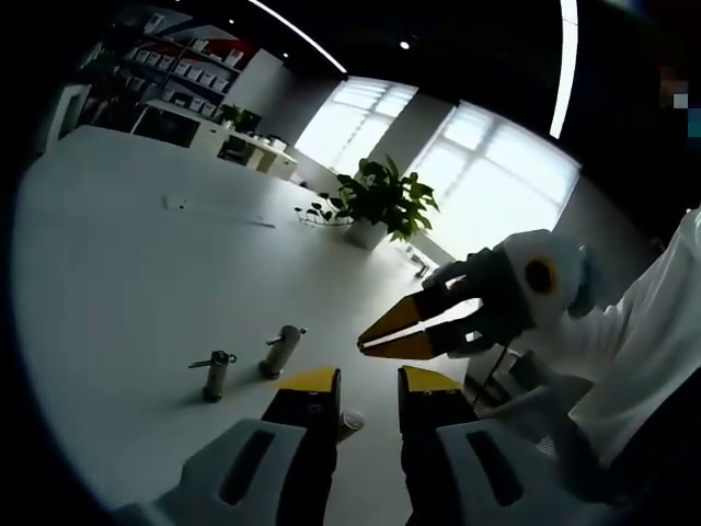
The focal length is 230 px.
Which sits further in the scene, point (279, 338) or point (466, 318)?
point (279, 338)

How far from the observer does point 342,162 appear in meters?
3.196

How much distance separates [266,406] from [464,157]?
2.852 m

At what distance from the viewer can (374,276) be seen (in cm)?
68.9

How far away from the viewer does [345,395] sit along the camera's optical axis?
251mm

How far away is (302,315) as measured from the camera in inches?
13.32

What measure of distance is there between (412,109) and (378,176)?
101.28 inches

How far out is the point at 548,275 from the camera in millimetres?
120

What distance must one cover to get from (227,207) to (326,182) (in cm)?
297.9

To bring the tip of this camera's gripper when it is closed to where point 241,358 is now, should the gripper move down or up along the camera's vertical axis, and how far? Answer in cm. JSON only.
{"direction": "down", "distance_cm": 3.7}

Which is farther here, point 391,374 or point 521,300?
point 391,374

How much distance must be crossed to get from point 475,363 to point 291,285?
2345 millimetres

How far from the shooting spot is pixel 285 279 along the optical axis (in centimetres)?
38.9

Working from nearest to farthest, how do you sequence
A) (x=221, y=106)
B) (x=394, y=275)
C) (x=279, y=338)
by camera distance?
(x=279, y=338) < (x=394, y=275) < (x=221, y=106)

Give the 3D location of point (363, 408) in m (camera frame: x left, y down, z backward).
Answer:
(0.003, 0.170, -0.246)

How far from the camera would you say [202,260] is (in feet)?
0.926

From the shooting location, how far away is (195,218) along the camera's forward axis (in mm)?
349

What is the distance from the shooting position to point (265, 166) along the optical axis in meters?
2.828

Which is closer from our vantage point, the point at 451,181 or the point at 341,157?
the point at 451,181

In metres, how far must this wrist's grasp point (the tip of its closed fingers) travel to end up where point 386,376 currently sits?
0.237

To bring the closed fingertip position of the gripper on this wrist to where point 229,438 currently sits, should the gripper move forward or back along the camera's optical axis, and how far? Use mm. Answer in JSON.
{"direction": "back", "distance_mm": 69}

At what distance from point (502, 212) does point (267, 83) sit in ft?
17.043

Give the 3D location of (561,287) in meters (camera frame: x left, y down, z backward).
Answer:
(-0.132, 0.013, -0.115)

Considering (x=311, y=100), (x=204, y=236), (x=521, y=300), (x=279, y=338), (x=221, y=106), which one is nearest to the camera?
(x=521, y=300)

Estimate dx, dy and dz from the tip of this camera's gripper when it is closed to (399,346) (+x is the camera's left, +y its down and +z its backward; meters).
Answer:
(-0.020, -0.004, -0.038)

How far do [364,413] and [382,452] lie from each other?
0.180 ft

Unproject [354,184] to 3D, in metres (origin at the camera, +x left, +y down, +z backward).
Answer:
(0.040, -0.295, -0.786)
